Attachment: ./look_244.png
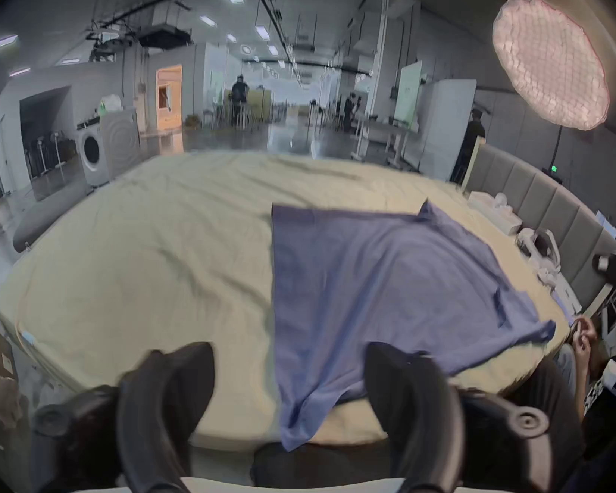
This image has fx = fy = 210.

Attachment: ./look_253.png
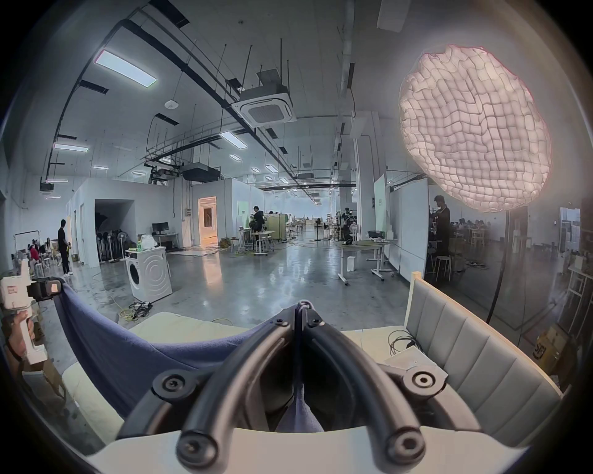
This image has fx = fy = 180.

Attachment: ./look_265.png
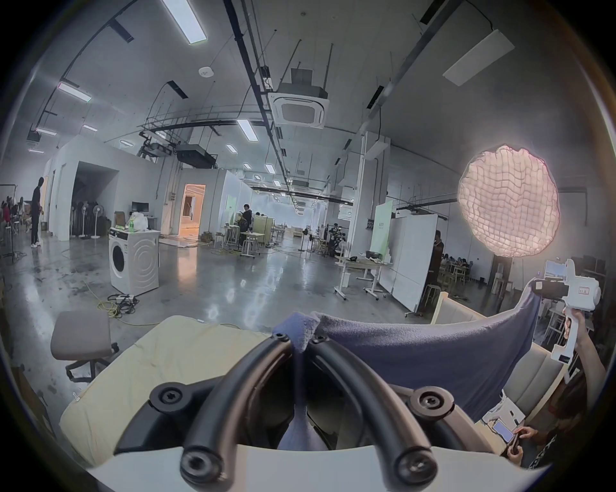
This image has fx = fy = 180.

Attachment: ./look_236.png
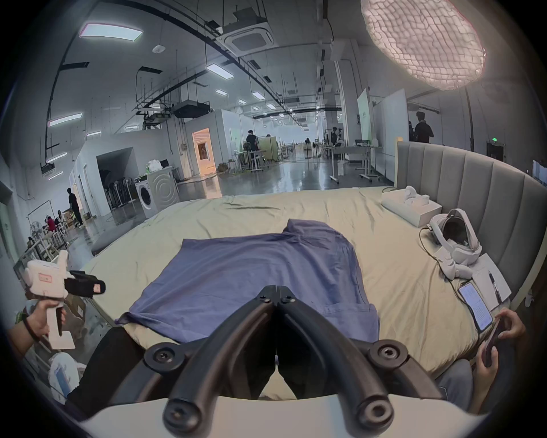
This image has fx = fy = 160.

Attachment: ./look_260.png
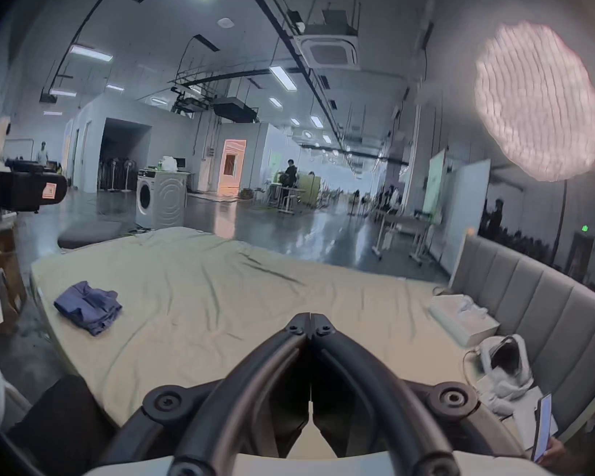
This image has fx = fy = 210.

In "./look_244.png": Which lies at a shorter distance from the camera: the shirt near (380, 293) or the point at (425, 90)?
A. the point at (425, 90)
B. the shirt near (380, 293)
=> B. the shirt near (380, 293)
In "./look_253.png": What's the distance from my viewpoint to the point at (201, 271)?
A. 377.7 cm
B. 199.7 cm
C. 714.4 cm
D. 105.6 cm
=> A. 377.7 cm
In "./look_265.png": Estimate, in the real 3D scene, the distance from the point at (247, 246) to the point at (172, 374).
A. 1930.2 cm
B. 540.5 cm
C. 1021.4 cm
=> B. 540.5 cm
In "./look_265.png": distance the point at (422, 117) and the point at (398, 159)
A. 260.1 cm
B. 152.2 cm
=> A. 260.1 cm
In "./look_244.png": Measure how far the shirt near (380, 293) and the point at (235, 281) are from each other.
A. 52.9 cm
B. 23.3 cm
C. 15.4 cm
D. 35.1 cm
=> B. 23.3 cm
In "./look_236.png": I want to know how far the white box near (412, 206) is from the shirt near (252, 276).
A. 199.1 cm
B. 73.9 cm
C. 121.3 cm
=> B. 73.9 cm
